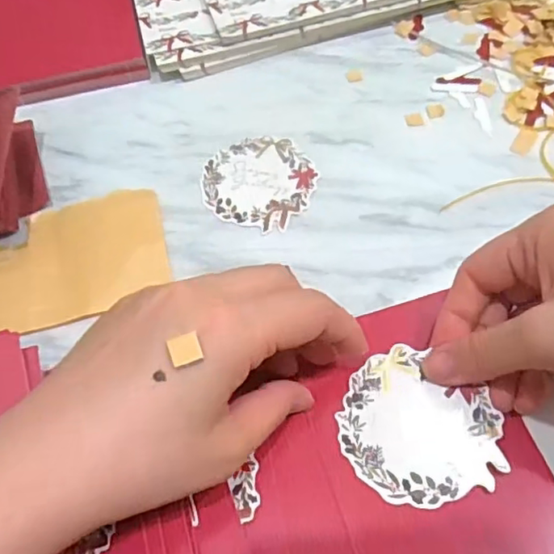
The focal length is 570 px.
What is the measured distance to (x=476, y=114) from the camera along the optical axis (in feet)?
1.20

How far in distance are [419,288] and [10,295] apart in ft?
0.72

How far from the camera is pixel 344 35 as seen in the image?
40.9 cm

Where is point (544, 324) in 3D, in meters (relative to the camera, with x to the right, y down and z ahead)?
(0.100, 0.018, 0.214)

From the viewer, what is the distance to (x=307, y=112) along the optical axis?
1.230 feet

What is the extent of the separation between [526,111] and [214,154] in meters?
0.20

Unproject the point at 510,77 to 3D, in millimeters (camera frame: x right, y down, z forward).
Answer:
(154, -132, 378)

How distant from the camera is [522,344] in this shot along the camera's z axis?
8.60 inches

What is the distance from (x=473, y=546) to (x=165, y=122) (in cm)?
29.9

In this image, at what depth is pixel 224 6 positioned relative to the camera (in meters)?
0.40

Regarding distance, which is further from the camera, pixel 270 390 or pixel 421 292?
pixel 421 292

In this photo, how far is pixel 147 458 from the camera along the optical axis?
0.633 feet

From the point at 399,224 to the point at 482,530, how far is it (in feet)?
0.53

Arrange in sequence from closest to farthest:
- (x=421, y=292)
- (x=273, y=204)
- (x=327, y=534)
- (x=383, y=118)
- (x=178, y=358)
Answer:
1. (x=178, y=358)
2. (x=327, y=534)
3. (x=421, y=292)
4. (x=273, y=204)
5. (x=383, y=118)

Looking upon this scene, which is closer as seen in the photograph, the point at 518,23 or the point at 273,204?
the point at 273,204

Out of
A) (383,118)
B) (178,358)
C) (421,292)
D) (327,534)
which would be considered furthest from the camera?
(383,118)

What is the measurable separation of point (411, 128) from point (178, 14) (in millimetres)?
186

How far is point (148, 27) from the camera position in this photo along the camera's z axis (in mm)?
402

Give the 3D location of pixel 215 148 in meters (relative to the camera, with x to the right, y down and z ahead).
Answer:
(-0.039, -0.081, 0.364)

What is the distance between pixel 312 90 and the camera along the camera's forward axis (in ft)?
1.27

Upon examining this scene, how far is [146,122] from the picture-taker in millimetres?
380

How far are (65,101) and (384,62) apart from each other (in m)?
0.22

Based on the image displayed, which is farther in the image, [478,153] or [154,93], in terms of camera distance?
[154,93]
